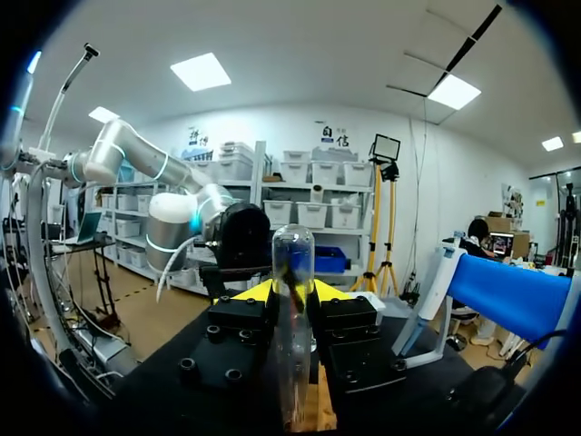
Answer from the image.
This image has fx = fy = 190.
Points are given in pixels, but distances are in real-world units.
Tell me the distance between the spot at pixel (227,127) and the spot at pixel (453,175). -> Around 352 cm.
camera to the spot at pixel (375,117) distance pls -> Around 231 cm.
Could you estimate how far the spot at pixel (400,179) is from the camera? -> Around 224 cm.
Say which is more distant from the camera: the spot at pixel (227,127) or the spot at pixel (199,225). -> The spot at pixel (227,127).
